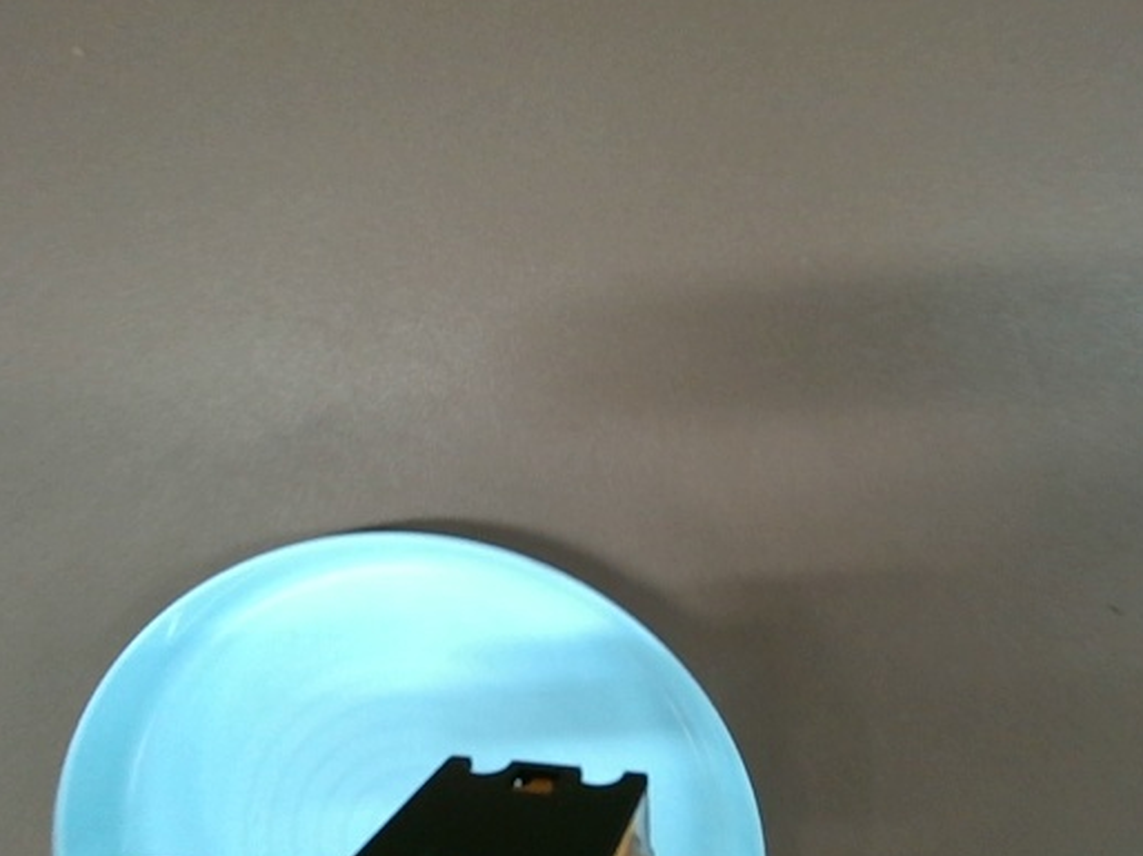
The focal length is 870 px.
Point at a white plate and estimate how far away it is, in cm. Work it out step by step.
Location: (287, 703)
Edges: (83, 717), (717, 717)
Size in pixels = 717 - 83 = 634 px
True size: about 15.8 cm
Distance = focal length * true size / size in pixels = 870 * 15.8 / 634 = 21.7 cm
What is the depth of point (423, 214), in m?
0.209
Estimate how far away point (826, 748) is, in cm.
23.0
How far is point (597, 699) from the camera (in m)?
0.215
